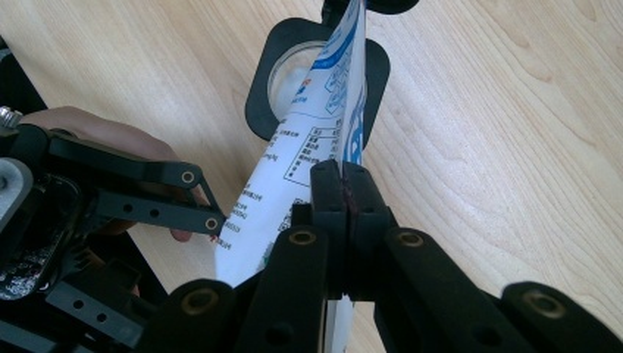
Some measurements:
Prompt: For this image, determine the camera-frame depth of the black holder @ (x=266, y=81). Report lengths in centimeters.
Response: around 18.1 cm

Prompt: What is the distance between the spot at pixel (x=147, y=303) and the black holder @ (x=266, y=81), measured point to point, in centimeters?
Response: around 12.8 cm

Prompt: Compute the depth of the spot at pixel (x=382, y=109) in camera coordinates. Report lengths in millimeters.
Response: around 262 mm

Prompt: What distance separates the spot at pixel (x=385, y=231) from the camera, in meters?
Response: around 0.077 m

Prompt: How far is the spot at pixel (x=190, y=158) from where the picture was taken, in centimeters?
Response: around 26.5 cm

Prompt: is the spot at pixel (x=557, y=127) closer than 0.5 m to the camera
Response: yes

